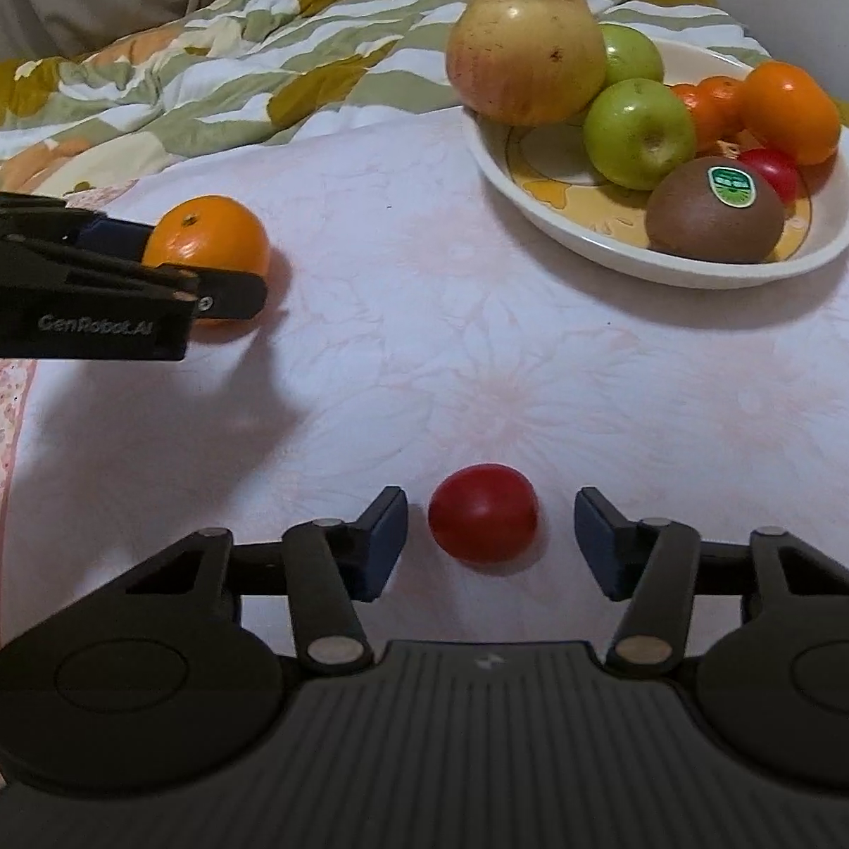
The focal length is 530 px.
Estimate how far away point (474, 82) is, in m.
0.20
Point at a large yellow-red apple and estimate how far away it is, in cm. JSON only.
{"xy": [526, 54], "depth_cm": 18.5}
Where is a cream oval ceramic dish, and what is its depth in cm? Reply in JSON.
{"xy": [748, 272], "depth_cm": 17.3}
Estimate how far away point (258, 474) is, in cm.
18.2
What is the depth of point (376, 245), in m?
0.23
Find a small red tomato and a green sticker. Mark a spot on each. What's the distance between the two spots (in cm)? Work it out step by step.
Small red tomato: at (484, 513), depth ≈ 14.9 cm
Green sticker: at (733, 187), depth ≈ 17.6 cm
Offset across the image ≈ 14.6 cm
Depth offset = 17.6 - 14.9 = 2.7 cm
Straight-line distance = √(offset across the image² + depth offset²) = √(14.6² + 2.7²) = 14.8 cm
